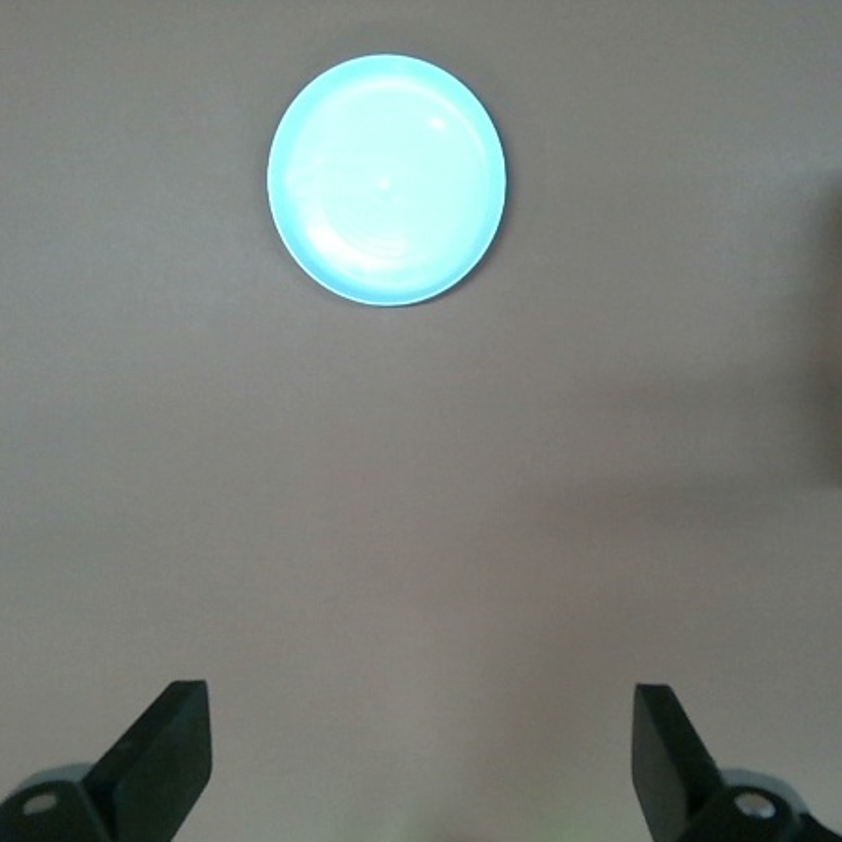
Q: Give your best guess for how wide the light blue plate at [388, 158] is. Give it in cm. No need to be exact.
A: 18 centimeters.
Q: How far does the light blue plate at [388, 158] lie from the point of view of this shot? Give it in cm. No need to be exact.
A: 56 centimeters.
